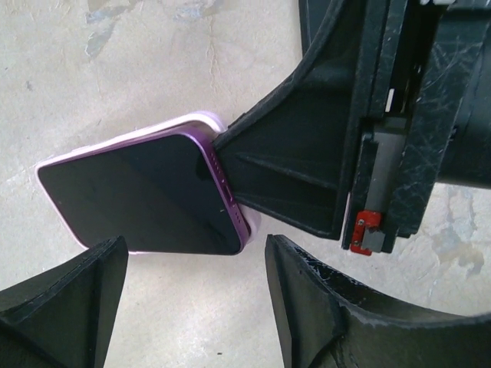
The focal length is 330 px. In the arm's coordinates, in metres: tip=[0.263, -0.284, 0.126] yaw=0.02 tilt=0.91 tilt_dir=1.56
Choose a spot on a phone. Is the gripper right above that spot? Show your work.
Phone: pixel (138, 187)
Spot straight below the gripper: (197, 239)
Error right in the image: about -0.030 m
Error up in the image: about 0.027 m
Image right, in the arm's axes = (cos(yaw), sin(yaw)) = (cos(0.02), sin(0.02)) = (1.000, 0.020)
Image up, in the arm's axes = (-sin(yaw), cos(yaw)) = (-0.020, 1.000)
Move = error right * image right + error up * image up = -0.030 * (1.000, 0.020) + 0.027 * (-0.020, 1.000) = (-0.031, 0.026) m
Goal = tip + move = (0.263, -0.284) + (-0.031, 0.026) = (0.232, -0.258) m
Length of the move = sqrt((-0.031)^2 + 0.026^2) = 0.040 m
Lined up (within 0.02 m)? 0.040 >= 0.02, so no
